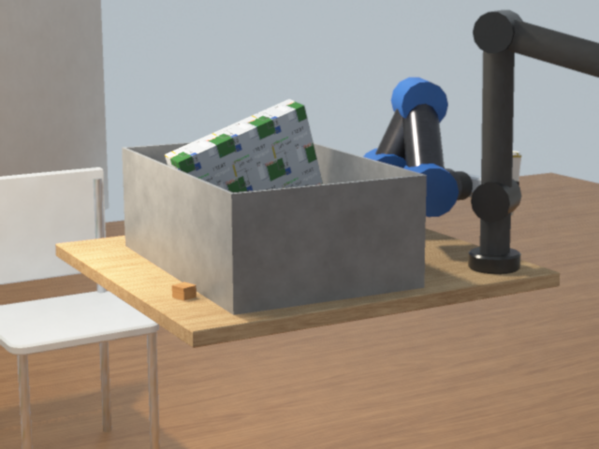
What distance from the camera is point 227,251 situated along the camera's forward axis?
2.17 meters

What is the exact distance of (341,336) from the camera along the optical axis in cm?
485.8

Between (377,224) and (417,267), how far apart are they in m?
0.13

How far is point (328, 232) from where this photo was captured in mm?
2226

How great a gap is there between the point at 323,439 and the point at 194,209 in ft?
5.59

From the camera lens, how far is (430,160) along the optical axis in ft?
8.59

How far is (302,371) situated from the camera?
444.4 centimetres

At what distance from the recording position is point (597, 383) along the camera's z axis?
4314 millimetres

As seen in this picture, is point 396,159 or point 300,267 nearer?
point 300,267

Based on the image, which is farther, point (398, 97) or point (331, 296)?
point (398, 97)

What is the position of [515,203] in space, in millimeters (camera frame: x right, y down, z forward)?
(432, -42, 2444)

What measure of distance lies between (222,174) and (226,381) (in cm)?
201.9

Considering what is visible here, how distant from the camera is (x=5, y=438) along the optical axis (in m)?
3.84

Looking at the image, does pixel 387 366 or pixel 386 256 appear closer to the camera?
pixel 386 256

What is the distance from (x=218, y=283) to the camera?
2220 millimetres

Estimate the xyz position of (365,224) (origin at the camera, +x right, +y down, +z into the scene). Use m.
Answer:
(0.122, 0.001, 2.259)

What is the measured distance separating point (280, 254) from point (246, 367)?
2.36 meters
